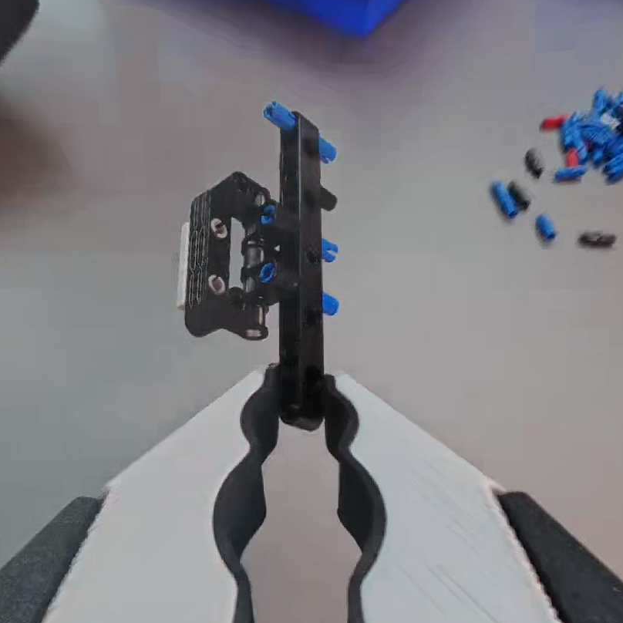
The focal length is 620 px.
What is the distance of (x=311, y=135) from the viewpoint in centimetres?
18.3

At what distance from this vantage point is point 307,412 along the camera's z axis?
5.62 inches

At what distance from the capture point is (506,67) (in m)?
0.419

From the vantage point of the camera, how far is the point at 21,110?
13.52 inches

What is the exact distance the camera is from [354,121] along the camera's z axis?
0.364 m

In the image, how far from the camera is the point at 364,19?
0.407m

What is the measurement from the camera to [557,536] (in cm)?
8.3

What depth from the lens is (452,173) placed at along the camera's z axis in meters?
0.343

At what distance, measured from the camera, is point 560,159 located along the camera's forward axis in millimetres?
360
